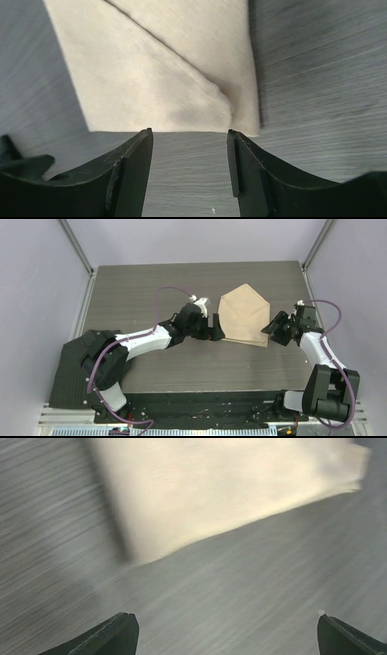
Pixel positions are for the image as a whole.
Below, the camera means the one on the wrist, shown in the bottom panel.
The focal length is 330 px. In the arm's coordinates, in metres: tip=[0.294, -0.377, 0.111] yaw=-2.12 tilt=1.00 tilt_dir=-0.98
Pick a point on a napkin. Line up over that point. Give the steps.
Napkin: pixel (208, 464)
Going straight down, the gripper lands at: (153, 610)
Gap right in the picture ≈ 0.034 m
Gap up in the picture ≈ 0.100 m
Picture right, in the arm's axes = (cos(yaw), sin(yaw)) = (cos(-2.12), sin(-2.12)) = (-0.522, -0.853)
Picture up, in the arm's axes = (-sin(yaw), cos(yaw)) = (0.853, -0.522)
Move = gap right × picture right + gap up × picture up = 0.034 × (-0.522, -0.853) + 0.100 × (0.853, -0.522) = (0.068, -0.081) m
New position = tip + move = (0.294, -0.377) + (0.068, -0.081) = (0.362, -0.458) m
Length of the move = √(0.068² + (-0.081)²) = 0.106 m
Lined up already (within 0.02 m)? 0.106 ≥ 0.02, so no
